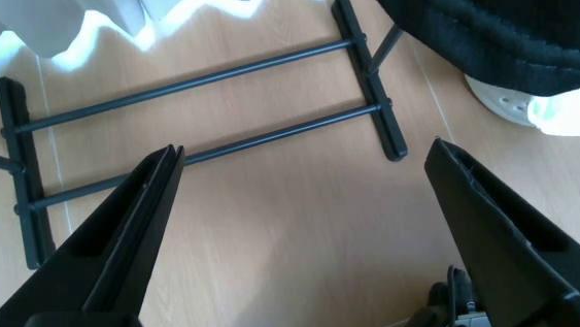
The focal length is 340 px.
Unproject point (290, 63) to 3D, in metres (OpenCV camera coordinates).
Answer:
(-0.001, -0.237, 0.801)

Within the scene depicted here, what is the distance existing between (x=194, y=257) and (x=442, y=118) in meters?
0.641

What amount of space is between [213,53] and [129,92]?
0.214 metres

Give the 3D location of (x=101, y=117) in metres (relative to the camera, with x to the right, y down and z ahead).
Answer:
(-0.421, -0.104, 0.736)

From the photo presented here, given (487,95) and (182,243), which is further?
(487,95)

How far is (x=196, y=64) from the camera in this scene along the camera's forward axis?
78.3cm

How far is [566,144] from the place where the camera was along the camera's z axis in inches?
31.89

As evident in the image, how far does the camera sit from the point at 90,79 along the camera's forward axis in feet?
2.473

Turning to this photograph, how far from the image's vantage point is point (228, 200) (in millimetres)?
716

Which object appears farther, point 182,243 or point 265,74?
point 265,74

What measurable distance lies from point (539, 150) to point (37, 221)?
112.5 centimetres

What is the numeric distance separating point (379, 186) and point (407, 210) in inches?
3.15

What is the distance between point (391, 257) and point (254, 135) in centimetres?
39.6

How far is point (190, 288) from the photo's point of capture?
2.199 feet

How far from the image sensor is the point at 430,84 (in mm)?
815

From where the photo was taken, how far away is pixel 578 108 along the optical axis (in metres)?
0.524

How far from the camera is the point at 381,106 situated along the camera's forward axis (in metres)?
0.756

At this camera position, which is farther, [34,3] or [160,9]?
[160,9]

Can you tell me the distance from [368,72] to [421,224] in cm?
35.6

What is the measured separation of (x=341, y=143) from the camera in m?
0.764

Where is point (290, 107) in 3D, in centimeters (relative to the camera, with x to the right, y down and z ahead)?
(-0.1, -12.8, 77.6)
